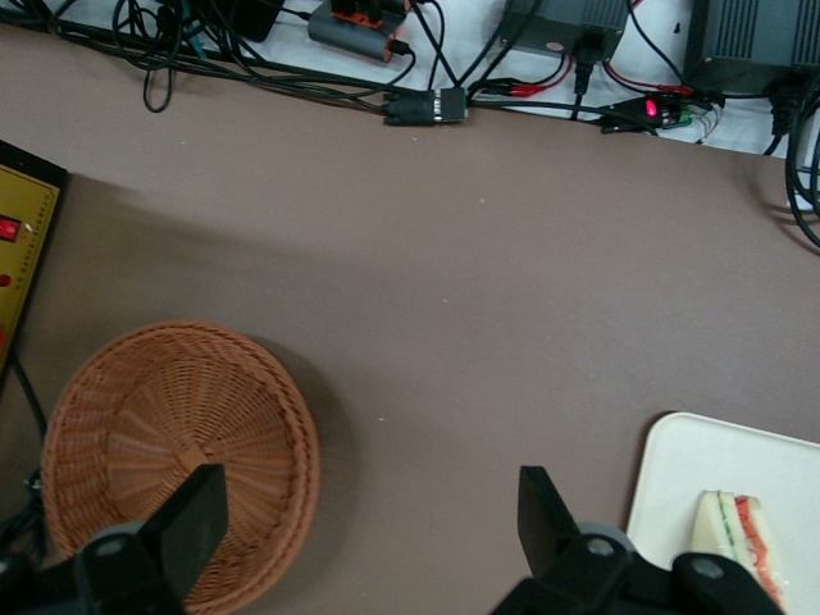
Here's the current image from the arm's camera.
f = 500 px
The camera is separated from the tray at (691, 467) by 481mm.
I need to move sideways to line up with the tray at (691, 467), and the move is 285mm right.
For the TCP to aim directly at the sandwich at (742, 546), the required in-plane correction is 305mm right and 197mm down.
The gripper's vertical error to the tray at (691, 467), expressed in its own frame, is 148mm down.
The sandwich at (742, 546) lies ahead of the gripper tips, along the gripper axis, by 244mm.
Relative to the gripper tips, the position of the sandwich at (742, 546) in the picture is lower.
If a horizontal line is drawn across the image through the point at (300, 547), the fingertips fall above it.
